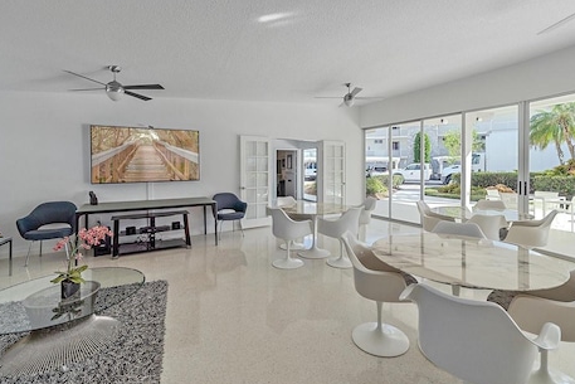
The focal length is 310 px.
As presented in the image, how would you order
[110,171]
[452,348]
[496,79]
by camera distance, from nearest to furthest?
[452,348] < [496,79] < [110,171]

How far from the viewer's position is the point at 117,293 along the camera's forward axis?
2721mm

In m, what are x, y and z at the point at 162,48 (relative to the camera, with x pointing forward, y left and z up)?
(3.44, 1.37, 1.62)

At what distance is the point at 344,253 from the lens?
4592 mm

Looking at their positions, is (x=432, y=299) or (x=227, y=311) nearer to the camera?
(x=432, y=299)

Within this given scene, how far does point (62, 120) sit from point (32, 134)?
1.50ft

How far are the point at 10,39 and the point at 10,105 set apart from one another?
243 centimetres

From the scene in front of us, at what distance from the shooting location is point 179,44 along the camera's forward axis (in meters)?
3.34

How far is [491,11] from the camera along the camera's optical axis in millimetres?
2608

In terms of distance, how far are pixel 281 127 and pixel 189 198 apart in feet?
8.06

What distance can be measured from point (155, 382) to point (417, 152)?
604cm

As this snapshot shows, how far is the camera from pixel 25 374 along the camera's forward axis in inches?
90.1

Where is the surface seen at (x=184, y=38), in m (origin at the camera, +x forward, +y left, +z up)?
(3.17, 1.06, 1.61)

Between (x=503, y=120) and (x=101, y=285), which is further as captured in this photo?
(x=503, y=120)

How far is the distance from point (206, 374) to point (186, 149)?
4.56 meters

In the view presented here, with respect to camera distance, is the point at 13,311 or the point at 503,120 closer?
the point at 13,311

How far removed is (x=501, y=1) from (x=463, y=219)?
2.43m

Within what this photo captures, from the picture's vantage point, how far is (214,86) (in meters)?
5.09

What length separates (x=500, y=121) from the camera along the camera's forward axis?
16.0 ft

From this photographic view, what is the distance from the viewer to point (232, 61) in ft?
12.7

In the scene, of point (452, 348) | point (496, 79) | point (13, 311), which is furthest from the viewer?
point (496, 79)

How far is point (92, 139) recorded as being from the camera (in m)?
5.33

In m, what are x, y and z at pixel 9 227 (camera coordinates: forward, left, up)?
(5.12, 4.23, -0.50)
